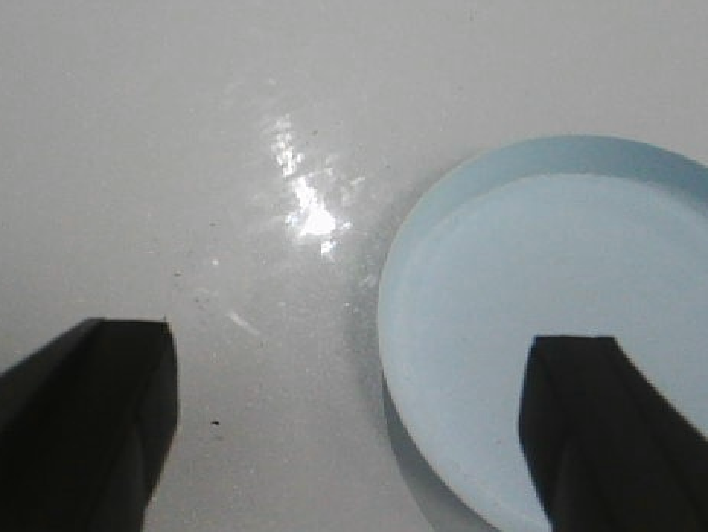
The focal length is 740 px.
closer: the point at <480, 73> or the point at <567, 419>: point at <567, 419>
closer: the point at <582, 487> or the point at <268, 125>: point at <582, 487>
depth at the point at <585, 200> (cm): 35.5
